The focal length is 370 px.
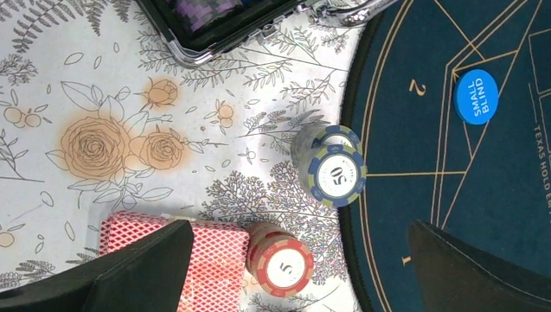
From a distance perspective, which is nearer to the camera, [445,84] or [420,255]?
[420,255]

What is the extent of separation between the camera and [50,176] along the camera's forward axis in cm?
24.8

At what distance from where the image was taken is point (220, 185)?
0.278 m

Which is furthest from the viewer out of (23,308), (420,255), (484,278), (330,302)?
(330,302)

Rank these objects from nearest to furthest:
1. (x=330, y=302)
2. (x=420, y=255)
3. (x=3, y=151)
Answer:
(x=420, y=255)
(x=3, y=151)
(x=330, y=302)

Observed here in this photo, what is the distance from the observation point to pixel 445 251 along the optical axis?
0.347 feet

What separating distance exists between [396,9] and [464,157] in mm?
148

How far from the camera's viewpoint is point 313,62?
295mm

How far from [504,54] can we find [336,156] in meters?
0.237

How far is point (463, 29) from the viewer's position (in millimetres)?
329

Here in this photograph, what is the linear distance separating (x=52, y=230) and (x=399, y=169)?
262 millimetres

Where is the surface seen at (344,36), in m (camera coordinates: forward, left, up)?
(0.302, -0.057, 0.096)

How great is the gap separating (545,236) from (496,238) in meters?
0.072

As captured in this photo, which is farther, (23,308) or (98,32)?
(98,32)

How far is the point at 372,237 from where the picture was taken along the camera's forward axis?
0.309 meters

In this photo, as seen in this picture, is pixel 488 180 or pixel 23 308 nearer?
pixel 23 308

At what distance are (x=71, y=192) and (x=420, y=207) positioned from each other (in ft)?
0.897

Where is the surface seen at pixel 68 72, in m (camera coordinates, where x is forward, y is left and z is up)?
(0.249, 0.130, 0.053)

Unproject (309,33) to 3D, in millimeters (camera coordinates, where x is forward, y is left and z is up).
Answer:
(293, -27, 95)

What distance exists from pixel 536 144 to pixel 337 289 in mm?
256

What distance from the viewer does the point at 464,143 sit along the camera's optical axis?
33.4 centimetres

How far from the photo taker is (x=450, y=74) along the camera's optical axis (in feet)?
1.073

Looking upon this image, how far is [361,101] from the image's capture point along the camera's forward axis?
0.302 metres
